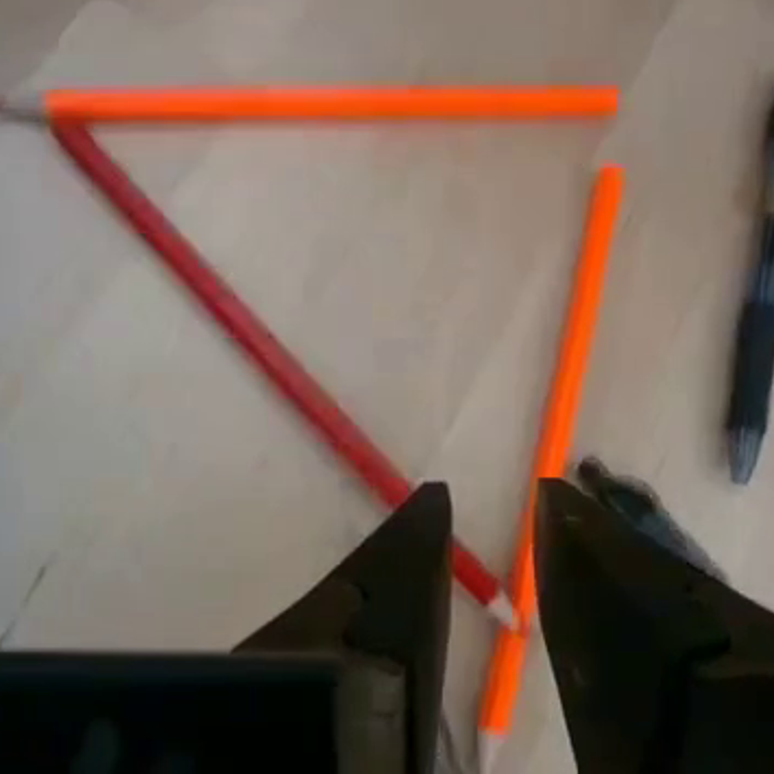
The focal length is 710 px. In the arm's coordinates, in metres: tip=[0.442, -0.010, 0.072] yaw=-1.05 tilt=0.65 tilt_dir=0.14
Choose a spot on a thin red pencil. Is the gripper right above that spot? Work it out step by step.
Thin red pencil: pixel (240, 323)
Going straight down, the gripper lands at: (378, 534)
Offset right in the image ≈ -0.036 m
Offset up in the image ≈ 0.050 m
Image right, in the arm's axes = (cos(yaw), sin(yaw)) = (cos(-1.05), sin(-1.05)) = (0.498, -0.867)
Image up, in the arm's axes = (-sin(yaw), cos(yaw)) = (0.867, 0.498)
Move = offset right × image right + offset up × image up = -0.036 × (0.498, -0.867) + 0.050 × (0.867, 0.498) = (0.025, 0.056) m
Target = tip + move = (0.442, -0.010) + (0.025, 0.056) = (0.467, 0.046) m
Distance to move = √(0.025² + 0.056²) = 0.061 m
Lined up (within 0.02 m)? 0.061 ≥ 0.02, so no
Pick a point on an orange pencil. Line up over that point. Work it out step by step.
Orange pencil: pixel (105, 105)
Going straight down, the gripper lands at: (378, 534)
Offset right in the image ≈ -0.073 m
Offset up in the image ≈ 0.103 m
Image right, in the arm's axes = (cos(yaw), sin(yaw)) = (cos(-1.05), sin(-1.05)) = (0.498, -0.867)
Image up, in the arm's axes = (-sin(yaw), cos(yaw)) = (0.867, 0.498)
Move = offset right × image right + offset up × image up = -0.073 × (0.498, -0.867) + 0.103 × (0.867, 0.498) = (0.053, 0.115) m
Target = tip + move = (0.442, -0.010) + (0.053, 0.115) = (0.495, 0.105) m
Distance to move = √(0.053² + 0.115²) = 0.127 m
Lined up to begin with (within 0.02 m)? 0.127 ≥ 0.02, so no
